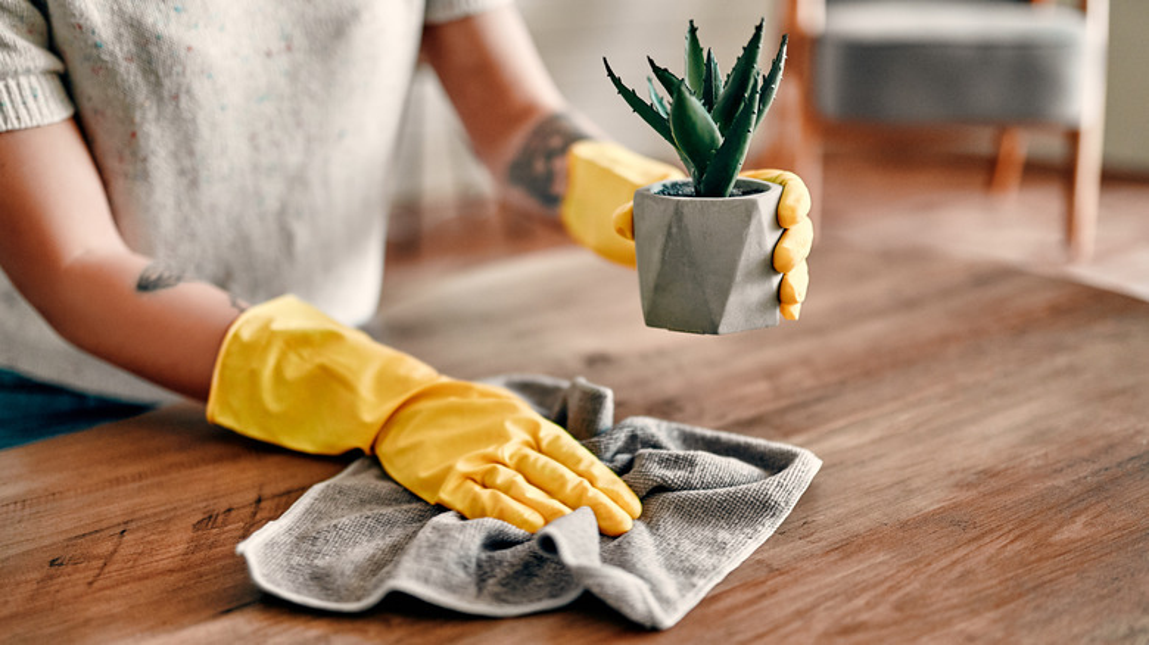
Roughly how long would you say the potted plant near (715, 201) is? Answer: I'd guess 190 mm.
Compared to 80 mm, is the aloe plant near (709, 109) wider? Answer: Yes.
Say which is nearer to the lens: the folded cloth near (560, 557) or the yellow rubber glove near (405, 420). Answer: Closer: the folded cloth
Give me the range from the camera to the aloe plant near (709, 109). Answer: Roughly 906 mm.
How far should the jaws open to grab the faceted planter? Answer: Best guess: 94 mm.
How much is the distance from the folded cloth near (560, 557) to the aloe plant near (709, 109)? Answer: About 297 mm apart.
